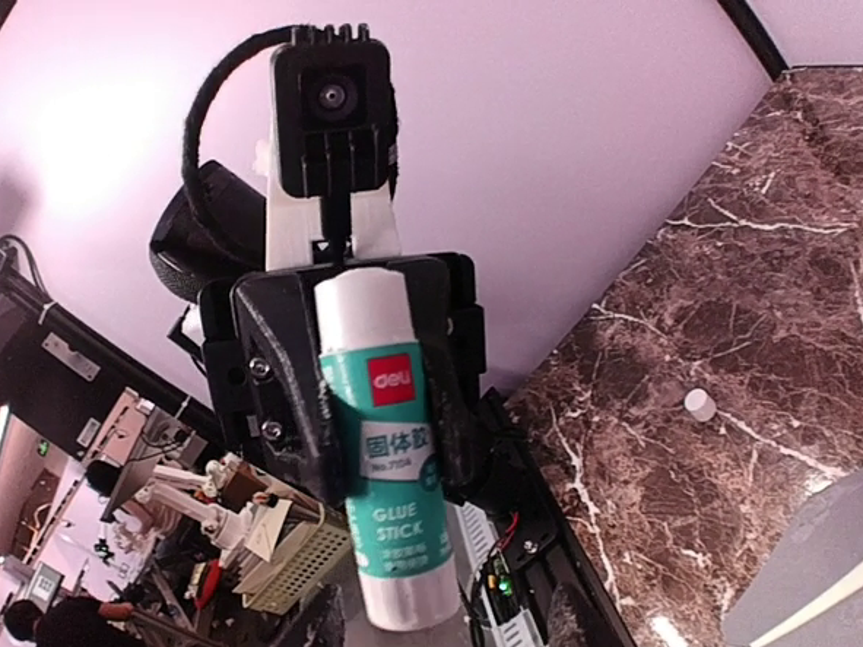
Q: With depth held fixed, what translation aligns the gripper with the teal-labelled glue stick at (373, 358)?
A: left: 16 mm, then up: 40 mm
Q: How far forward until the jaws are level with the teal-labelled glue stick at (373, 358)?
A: approximately 32 mm
